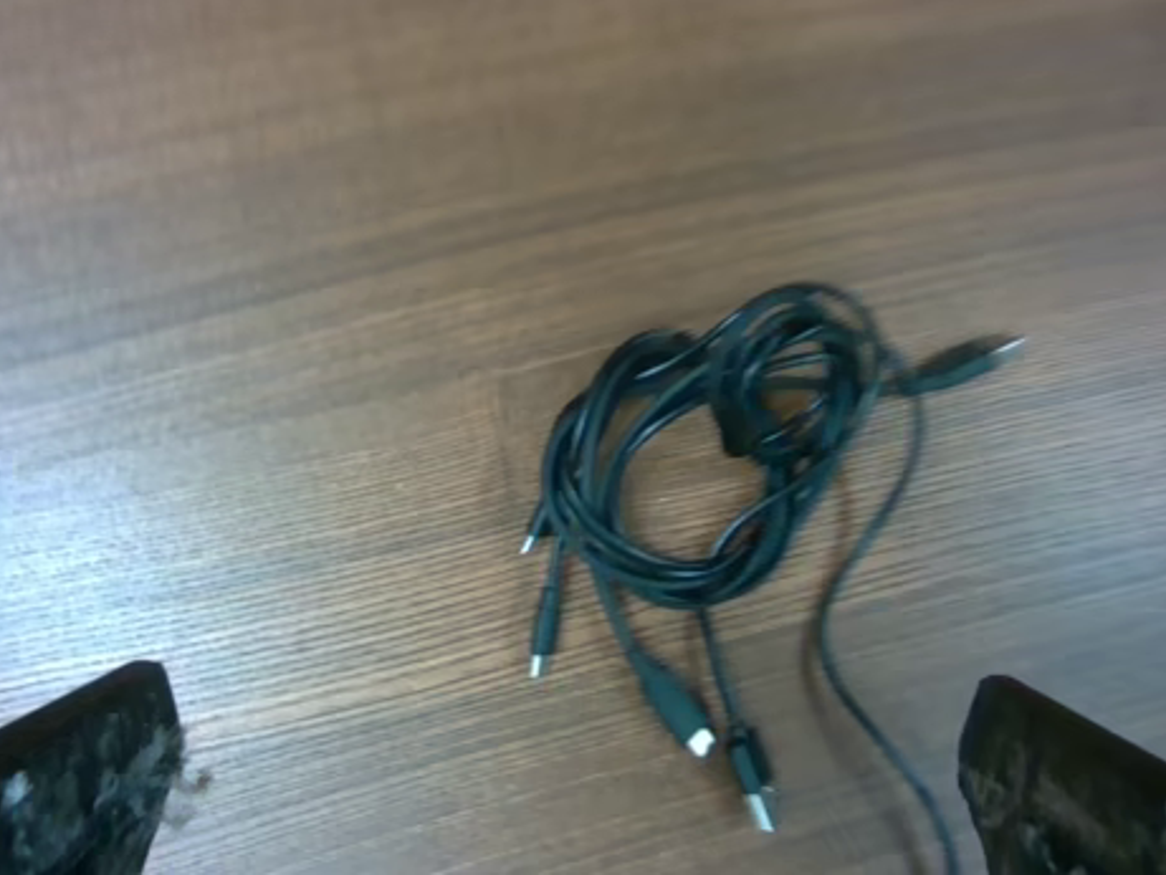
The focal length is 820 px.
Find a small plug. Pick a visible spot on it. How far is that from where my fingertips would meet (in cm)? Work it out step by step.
Where the fingertips would meet: at (572, 712), depth ≈ 9.5 cm
Small plug: at (744, 749), depth ≈ 25.8 cm
Forward = object depth − fingertip depth = 25.8 − 9.5 = 16.3 cm
Right of the fingertips ≈ 5.3 cm
Down from the fingertips ≈ 7.0 cm
Distance = √(forward² + right² + down²) = √(16.3² + 5.3² + 7.0²) = 18.5 cm
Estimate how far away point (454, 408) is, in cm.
28.1
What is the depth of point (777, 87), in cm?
31.4
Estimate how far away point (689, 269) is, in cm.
29.8
